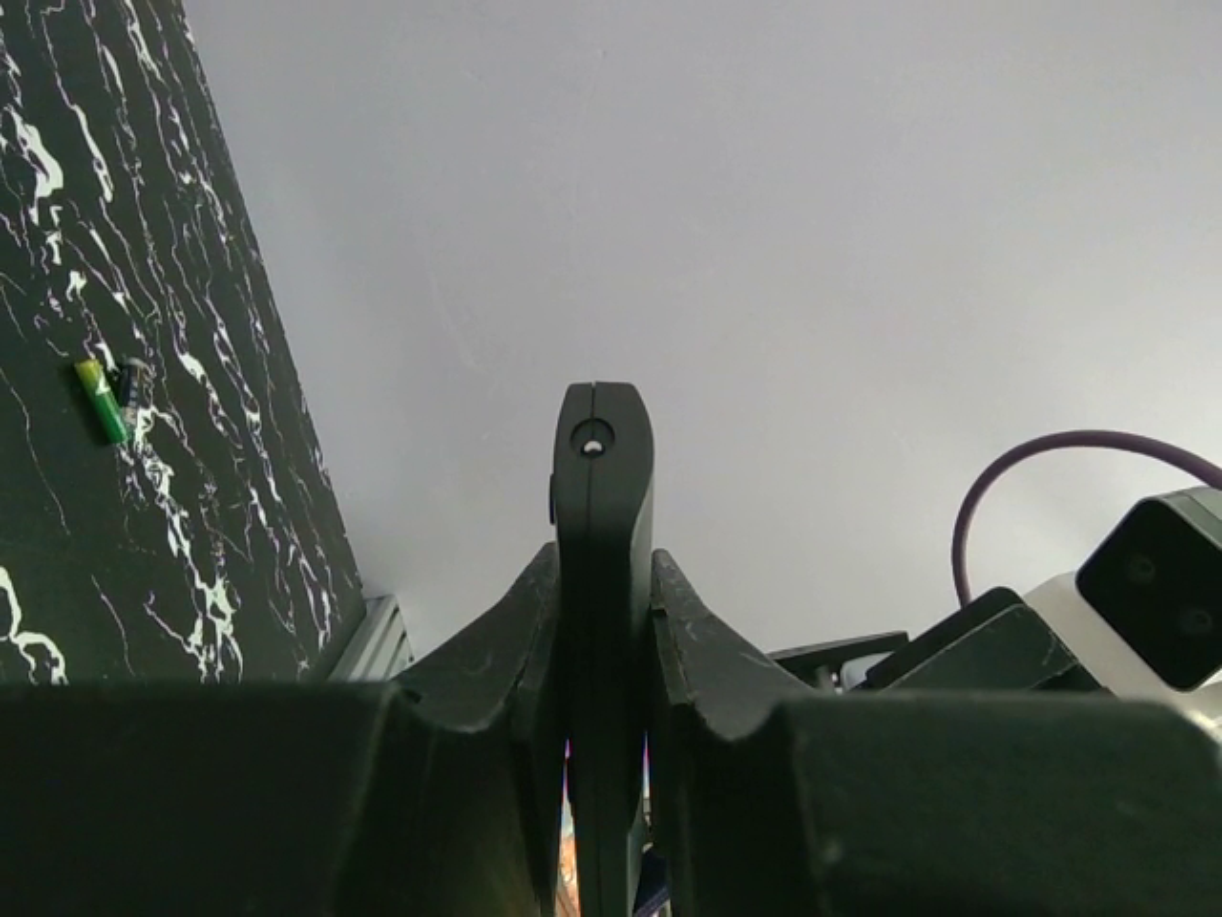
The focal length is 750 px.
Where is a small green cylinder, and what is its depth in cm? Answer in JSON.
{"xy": [90, 373], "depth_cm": 36.4}
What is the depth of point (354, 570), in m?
0.70
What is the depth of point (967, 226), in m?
0.74
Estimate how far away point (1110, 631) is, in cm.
21.4
